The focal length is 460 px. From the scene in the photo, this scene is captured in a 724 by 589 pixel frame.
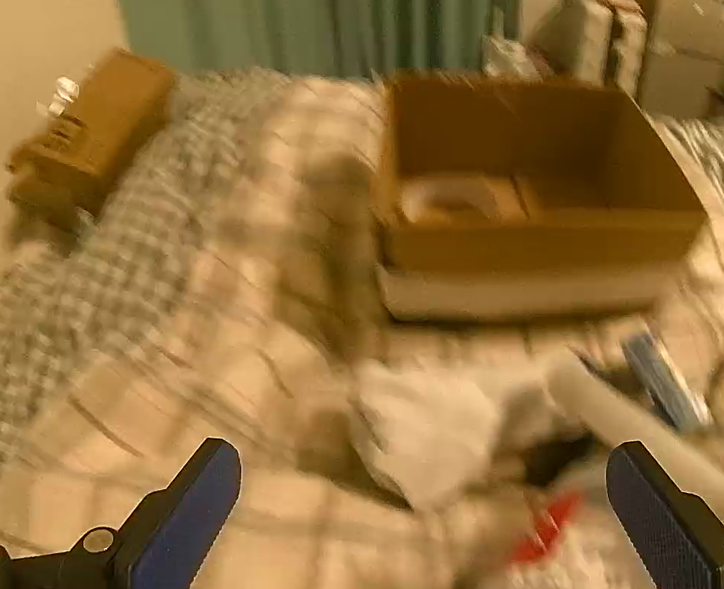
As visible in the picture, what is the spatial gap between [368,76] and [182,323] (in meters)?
2.285

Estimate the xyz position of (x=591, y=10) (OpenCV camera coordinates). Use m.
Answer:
(0.867, -1.158, 1.399)

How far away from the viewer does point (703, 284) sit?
30.6cm

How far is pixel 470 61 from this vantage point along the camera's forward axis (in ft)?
6.902

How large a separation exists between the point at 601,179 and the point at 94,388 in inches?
18.01

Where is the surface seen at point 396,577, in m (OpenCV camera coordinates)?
(0.010, 0.108, 0.151)

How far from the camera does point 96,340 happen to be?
0.293 metres

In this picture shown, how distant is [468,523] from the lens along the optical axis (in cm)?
19.2

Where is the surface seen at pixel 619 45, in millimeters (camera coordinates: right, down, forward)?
(1003, -1040, 1445)

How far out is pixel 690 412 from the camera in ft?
0.674

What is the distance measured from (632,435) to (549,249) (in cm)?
11.9

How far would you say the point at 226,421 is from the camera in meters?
0.234

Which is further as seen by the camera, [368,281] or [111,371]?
[368,281]

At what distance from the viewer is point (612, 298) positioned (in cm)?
28.6

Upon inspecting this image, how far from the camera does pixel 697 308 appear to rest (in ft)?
0.955

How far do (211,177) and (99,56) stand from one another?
0.449 m

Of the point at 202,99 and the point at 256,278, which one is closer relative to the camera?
the point at 256,278

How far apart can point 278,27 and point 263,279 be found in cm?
145.9

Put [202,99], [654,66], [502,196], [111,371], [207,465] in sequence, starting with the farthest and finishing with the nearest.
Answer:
[654,66] > [202,99] > [502,196] > [111,371] > [207,465]

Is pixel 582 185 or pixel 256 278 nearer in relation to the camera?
pixel 256 278

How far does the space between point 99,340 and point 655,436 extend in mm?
345

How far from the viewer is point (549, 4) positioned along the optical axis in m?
1.755

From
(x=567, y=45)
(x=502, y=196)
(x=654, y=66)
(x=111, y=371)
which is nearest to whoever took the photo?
(x=111, y=371)
